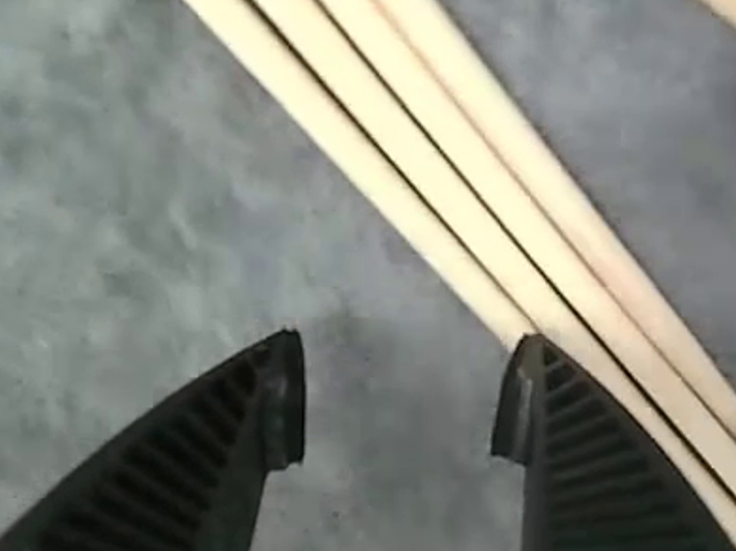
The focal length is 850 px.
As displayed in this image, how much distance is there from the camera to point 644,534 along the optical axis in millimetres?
93

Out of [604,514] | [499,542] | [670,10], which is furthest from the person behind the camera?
[499,542]

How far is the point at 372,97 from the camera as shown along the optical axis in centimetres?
12.9

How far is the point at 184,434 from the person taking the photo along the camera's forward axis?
0.11 meters

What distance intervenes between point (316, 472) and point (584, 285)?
0.06m

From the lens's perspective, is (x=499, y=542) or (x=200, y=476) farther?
(x=499, y=542)

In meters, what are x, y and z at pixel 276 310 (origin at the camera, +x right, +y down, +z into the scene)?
(-0.016, 0.006, 0.150)

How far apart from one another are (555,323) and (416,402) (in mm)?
30

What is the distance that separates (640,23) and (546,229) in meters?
0.04

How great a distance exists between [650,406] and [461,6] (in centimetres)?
8.6

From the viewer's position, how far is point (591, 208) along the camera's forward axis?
0.15 metres

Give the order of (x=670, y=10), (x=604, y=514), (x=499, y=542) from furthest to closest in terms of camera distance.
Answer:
(x=499, y=542), (x=670, y=10), (x=604, y=514)

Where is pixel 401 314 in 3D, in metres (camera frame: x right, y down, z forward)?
(0.006, 0.007, 0.152)

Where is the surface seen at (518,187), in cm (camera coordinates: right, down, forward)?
(2.5, -1.4, 14.0)

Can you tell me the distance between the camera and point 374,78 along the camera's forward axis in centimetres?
12.8

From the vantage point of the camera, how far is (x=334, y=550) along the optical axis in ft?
0.58

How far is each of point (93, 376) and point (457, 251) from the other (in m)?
0.07

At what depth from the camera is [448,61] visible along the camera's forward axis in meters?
0.13

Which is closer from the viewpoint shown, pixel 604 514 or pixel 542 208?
pixel 604 514

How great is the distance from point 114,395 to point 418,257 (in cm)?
6.2

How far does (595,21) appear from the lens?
132mm

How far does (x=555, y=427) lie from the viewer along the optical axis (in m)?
0.11

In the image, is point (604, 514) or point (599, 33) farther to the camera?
point (599, 33)
